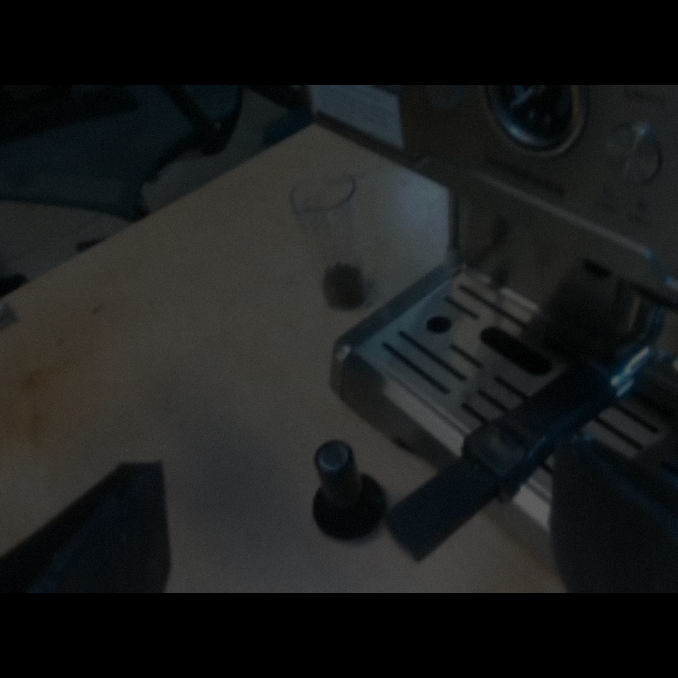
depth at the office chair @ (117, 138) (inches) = 52
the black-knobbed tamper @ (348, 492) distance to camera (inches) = 16
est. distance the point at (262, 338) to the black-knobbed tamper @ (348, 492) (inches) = 8
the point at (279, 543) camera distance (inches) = 17
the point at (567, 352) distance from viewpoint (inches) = 17
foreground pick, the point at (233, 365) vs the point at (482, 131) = point at (482, 131)
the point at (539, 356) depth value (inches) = 17
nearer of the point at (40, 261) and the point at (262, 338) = point at (262, 338)
